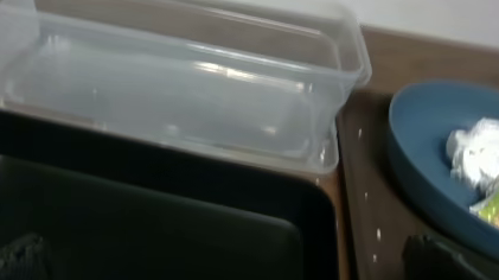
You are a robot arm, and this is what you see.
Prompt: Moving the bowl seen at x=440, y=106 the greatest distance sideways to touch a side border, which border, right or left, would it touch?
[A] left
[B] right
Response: A

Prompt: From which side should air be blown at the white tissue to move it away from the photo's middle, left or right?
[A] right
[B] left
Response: B

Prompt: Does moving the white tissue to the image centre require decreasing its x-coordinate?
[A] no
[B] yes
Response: B

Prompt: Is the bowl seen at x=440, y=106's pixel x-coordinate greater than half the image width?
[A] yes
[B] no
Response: A

